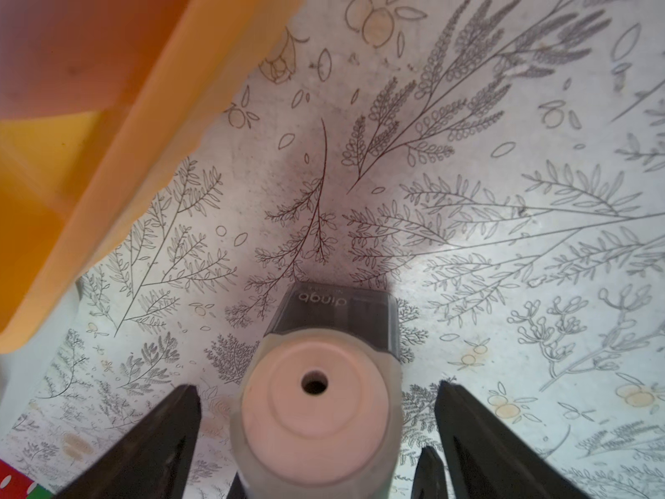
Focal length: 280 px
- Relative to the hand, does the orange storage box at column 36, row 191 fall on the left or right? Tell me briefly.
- Looks like left.
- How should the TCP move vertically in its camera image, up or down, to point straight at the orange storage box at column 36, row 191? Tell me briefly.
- Up from the camera's view.
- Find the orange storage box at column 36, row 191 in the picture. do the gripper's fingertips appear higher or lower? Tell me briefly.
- The gripper's fingertips are lower in the picture.
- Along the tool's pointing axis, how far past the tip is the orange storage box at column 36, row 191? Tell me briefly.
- Estimated 0.089m.
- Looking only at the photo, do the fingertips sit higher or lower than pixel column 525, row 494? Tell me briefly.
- In the photo, the fingertips appear higher than pixel column 525, row 494.
